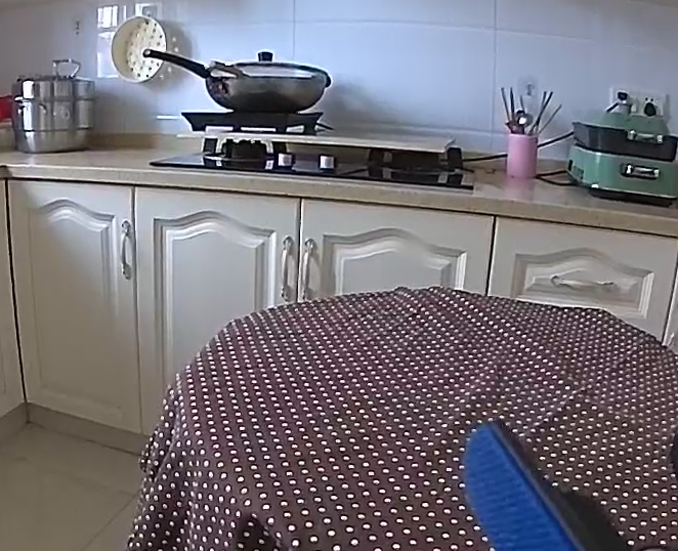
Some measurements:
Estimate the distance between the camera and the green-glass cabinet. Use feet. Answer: no green-glass cabinet in view
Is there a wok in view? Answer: yes
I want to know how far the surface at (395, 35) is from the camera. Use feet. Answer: 5.7
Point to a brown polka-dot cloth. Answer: (431, 474)
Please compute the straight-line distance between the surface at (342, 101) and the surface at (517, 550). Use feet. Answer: 5.9
